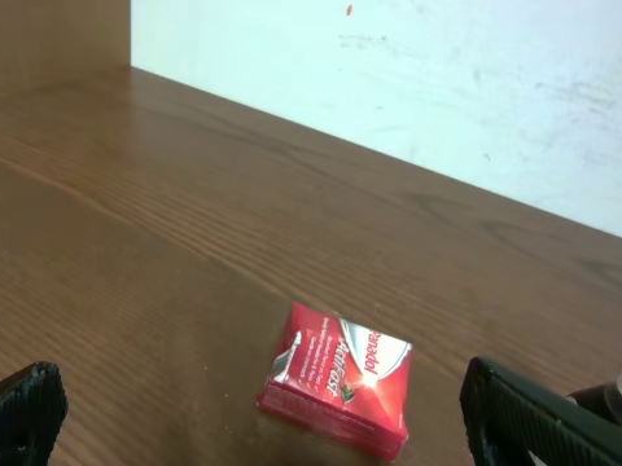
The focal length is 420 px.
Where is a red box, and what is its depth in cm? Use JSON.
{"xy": [337, 379], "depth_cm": 24.9}
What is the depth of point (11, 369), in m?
0.257
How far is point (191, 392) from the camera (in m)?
0.264
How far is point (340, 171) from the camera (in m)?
0.534
